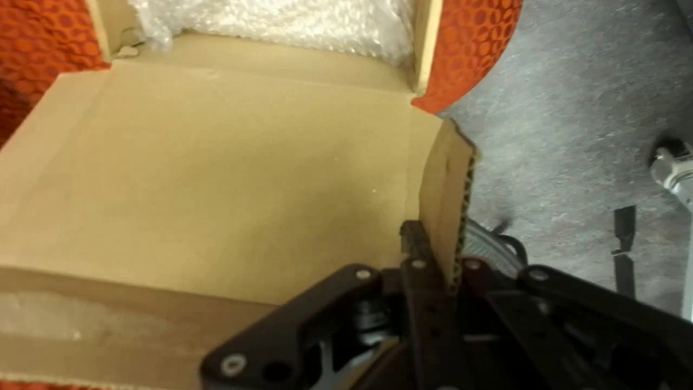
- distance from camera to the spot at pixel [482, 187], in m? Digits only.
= 1.022
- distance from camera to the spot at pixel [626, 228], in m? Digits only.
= 1.061
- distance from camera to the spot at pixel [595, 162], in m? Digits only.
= 0.958
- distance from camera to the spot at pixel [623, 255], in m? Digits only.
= 1.110
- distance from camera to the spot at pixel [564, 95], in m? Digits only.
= 0.866
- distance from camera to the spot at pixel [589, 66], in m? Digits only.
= 0.825
